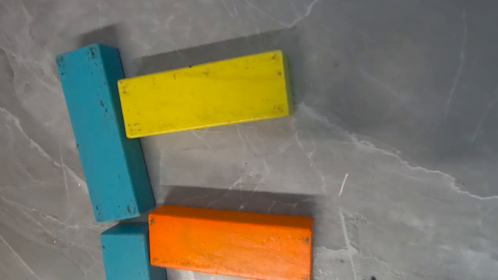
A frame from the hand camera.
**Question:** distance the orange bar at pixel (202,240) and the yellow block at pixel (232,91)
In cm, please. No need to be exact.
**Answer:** about 8cm

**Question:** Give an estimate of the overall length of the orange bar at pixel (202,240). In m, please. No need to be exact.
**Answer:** about 0.09m

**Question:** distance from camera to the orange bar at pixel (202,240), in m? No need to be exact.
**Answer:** about 0.15m

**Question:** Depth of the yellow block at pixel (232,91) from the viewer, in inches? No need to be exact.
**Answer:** about 5in

